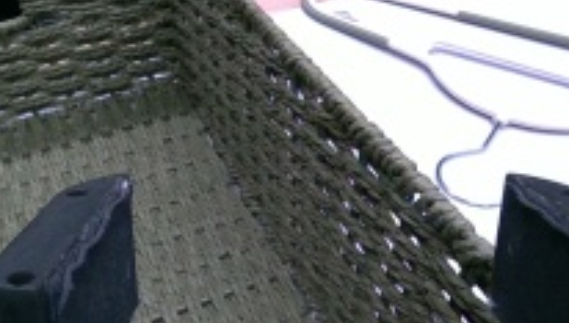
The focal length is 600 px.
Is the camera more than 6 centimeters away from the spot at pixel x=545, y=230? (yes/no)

Yes.

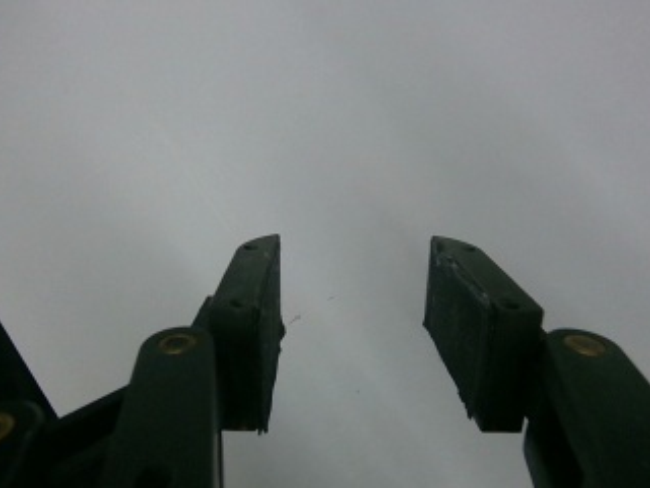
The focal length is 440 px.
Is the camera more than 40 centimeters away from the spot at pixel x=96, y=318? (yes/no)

No.

